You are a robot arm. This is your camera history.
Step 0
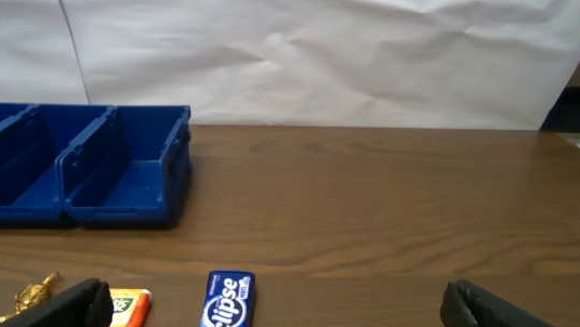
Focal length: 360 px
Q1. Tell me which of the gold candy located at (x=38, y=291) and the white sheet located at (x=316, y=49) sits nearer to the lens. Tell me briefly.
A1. The gold candy, it seems.

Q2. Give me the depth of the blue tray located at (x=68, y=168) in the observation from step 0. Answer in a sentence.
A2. It's 33.9 centimeters away.

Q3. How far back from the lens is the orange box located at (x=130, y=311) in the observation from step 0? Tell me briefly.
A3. About 26.3 centimeters from the camera.

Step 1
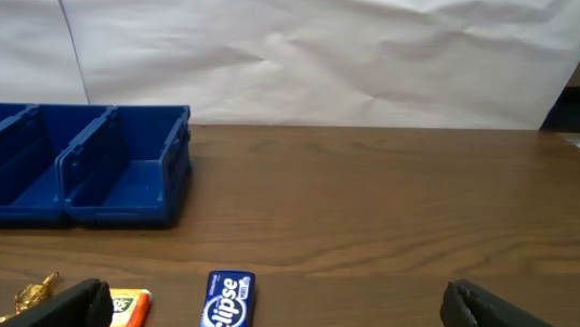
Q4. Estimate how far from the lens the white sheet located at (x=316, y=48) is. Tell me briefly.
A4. Depth: 56.3 centimeters.

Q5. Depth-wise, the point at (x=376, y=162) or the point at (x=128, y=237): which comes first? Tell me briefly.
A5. Closer: the point at (x=128, y=237)

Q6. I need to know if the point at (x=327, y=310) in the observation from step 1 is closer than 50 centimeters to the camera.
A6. yes

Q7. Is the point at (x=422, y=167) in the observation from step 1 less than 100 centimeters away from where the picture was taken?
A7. yes

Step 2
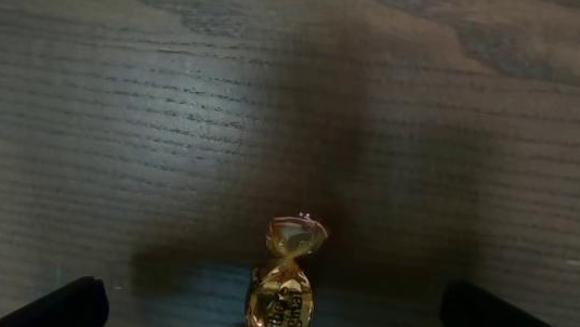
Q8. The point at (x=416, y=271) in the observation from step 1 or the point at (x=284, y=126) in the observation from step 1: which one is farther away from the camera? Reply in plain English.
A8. The point at (x=284, y=126) in the observation from step 1, by depth.

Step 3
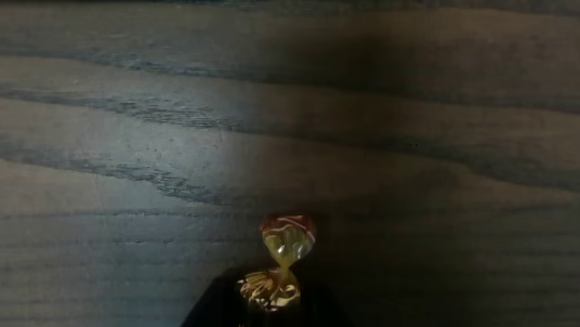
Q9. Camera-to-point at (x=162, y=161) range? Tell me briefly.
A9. Around 9.7 centimeters.

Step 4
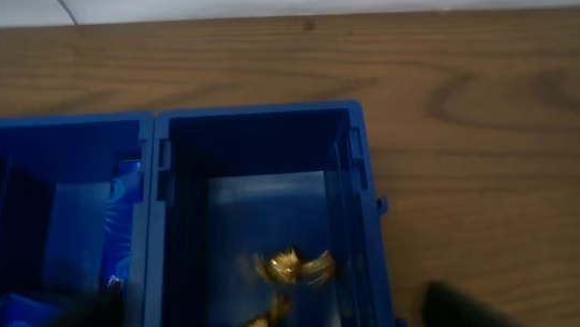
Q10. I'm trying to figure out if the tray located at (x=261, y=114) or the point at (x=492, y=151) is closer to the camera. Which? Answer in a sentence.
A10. The closer one is the tray located at (x=261, y=114).

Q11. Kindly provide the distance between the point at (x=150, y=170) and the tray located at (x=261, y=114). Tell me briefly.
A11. About 5.8 centimeters, straight-line.

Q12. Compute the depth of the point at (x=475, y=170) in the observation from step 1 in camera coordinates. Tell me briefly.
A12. 51.8 centimeters from the camera.

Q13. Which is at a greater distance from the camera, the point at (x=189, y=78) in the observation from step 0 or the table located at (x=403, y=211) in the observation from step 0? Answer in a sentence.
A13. The more distant is the point at (x=189, y=78) in the observation from step 0.

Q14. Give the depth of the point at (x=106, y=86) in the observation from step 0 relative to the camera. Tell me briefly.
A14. 57.0 centimeters from the camera.

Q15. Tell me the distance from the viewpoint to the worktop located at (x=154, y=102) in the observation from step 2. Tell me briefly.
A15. 10.7 centimeters.

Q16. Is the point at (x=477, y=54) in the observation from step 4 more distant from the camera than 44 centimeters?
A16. no

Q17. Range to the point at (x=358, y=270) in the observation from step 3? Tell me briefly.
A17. Estimated at 10.0 centimeters.

